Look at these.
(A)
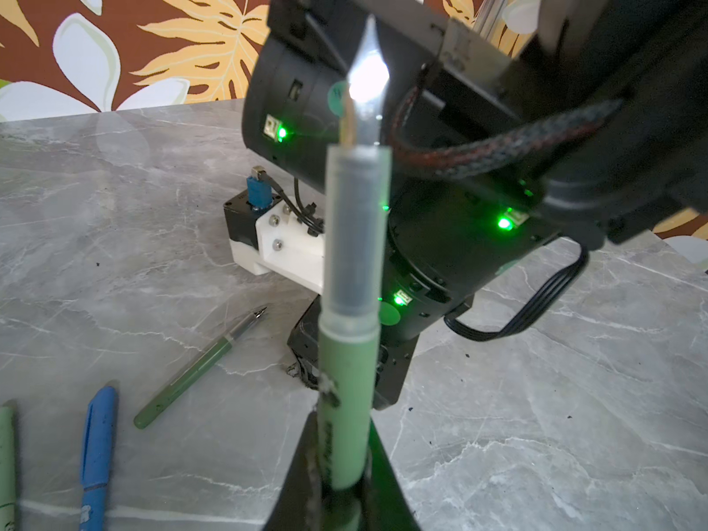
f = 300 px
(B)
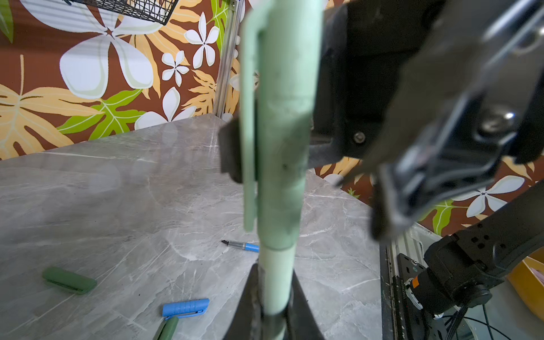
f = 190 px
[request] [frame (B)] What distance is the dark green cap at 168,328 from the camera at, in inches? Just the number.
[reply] 9.3
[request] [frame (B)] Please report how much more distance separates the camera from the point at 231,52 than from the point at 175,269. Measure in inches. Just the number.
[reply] 15.7
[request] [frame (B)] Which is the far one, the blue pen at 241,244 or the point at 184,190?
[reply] point at 184,190
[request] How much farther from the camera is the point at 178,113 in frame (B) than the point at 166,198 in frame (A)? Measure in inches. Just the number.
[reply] 12.6
